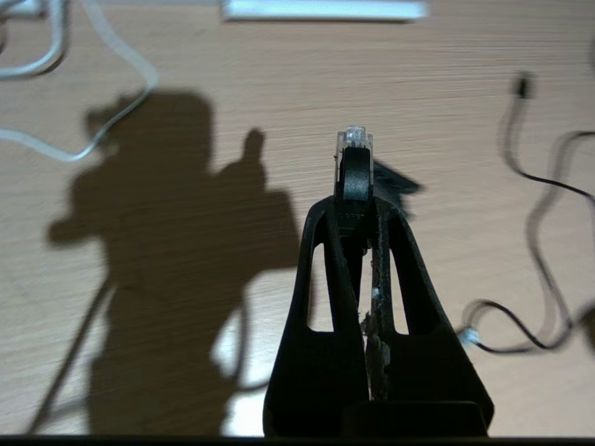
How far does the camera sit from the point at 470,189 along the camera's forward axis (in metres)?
0.361

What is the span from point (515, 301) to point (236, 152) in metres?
0.276

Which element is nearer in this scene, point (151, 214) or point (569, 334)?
point (151, 214)

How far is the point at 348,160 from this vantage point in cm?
12.4

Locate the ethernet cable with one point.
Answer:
(354, 167)

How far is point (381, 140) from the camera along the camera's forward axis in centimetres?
34.9

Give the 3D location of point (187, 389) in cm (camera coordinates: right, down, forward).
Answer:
(-7.5, 11.5, 27.6)

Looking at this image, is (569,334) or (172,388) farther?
(569,334)

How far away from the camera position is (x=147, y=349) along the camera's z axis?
27.6 cm

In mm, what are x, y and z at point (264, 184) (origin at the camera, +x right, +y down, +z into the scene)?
(-25, -30, 317)

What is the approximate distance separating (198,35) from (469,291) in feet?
1.017

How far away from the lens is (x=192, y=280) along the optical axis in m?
0.291

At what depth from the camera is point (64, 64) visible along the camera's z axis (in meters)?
0.298

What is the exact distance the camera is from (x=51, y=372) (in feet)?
0.858

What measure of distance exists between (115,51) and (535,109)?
1.296 ft

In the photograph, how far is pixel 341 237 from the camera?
12.3 cm

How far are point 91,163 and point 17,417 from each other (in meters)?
0.169

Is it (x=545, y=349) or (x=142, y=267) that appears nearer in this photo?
(x=142, y=267)
